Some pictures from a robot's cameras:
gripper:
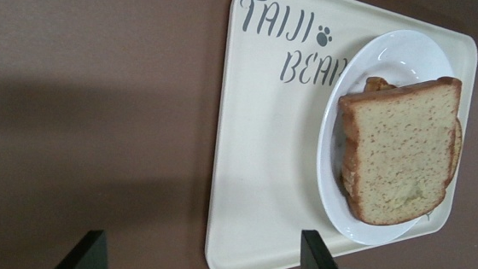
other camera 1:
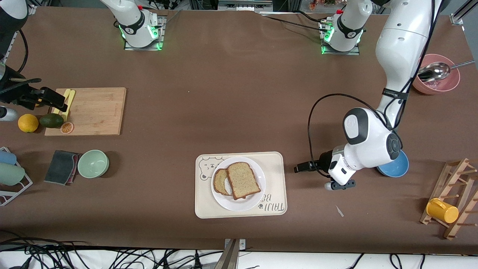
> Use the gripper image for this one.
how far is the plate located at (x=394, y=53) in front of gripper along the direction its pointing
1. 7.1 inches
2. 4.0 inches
1
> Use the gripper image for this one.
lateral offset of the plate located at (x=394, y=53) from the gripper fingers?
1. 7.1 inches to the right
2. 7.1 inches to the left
1
